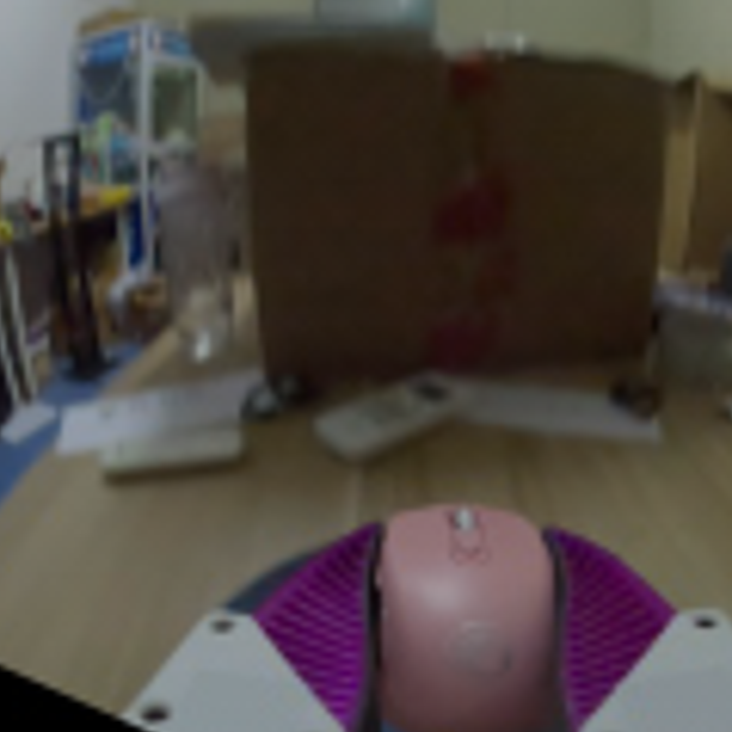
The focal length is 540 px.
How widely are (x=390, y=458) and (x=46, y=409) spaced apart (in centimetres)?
220.5

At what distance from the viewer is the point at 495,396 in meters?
0.48

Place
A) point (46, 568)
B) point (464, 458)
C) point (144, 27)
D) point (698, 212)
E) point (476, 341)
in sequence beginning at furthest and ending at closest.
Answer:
point (144, 27)
point (698, 212)
point (476, 341)
point (464, 458)
point (46, 568)

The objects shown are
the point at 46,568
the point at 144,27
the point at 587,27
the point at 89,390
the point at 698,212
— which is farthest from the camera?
the point at 587,27

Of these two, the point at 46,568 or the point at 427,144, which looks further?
the point at 427,144

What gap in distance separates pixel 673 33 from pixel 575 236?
10.969ft

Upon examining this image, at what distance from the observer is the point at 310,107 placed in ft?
1.38

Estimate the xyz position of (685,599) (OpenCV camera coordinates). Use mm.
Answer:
(165, 132, 233)

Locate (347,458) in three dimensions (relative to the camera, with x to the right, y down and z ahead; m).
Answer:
(-0.015, 0.068, 0.398)

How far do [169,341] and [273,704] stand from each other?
632 mm

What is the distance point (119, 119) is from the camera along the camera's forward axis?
2.92 meters

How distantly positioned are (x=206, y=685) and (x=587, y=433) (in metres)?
0.39

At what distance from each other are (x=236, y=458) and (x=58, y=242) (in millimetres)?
2443

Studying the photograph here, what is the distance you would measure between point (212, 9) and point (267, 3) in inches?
17.79

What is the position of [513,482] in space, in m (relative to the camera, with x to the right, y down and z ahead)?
(0.100, 0.082, 0.358)

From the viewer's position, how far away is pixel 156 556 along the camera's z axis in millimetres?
305

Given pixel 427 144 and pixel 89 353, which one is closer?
pixel 427 144

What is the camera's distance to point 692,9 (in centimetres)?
221.5

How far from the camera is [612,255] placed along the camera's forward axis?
1.603ft

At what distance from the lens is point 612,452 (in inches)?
14.88

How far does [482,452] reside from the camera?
0.40m

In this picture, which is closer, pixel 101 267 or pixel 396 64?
pixel 396 64

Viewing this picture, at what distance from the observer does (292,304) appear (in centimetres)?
49.0
